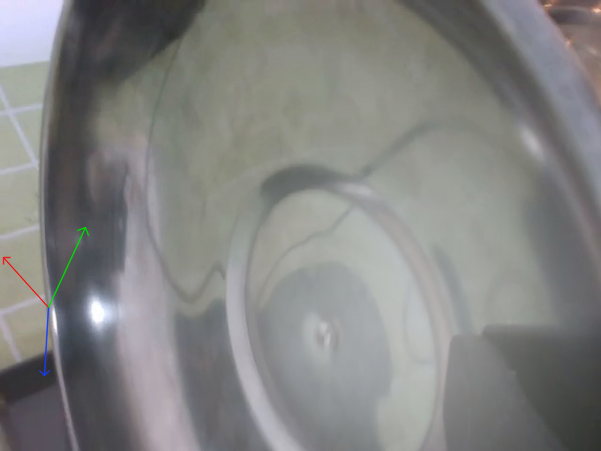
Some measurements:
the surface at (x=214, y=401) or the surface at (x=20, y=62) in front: the surface at (x=214, y=401)
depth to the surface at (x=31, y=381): 28.9 centimetres
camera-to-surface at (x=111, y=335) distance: 25.0 centimetres
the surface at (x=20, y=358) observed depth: 29.1 centimetres
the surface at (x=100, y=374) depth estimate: 24.9 centimetres
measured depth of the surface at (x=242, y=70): 18.8 centimetres
